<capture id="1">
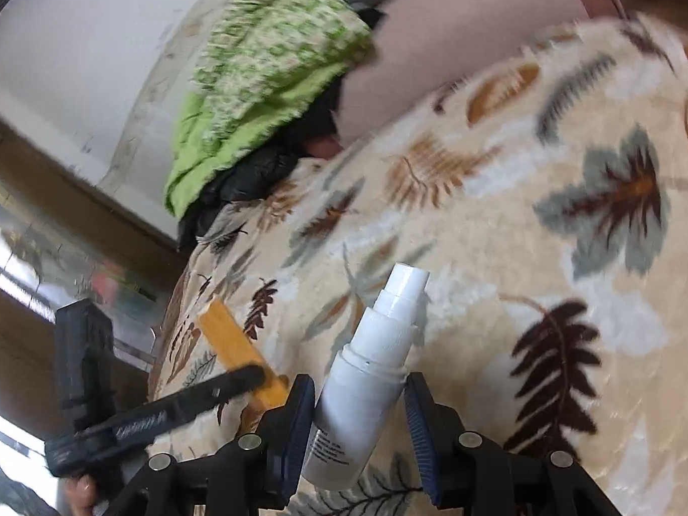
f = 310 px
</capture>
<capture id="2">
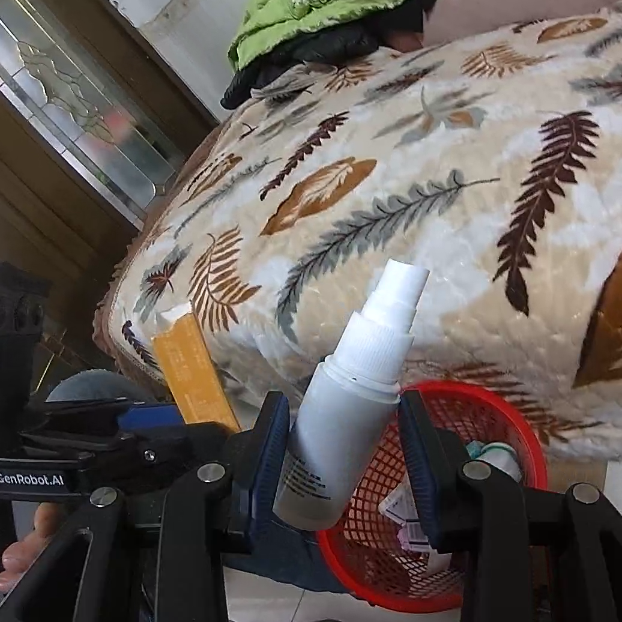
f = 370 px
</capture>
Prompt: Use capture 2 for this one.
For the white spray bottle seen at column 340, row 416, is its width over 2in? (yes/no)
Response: no

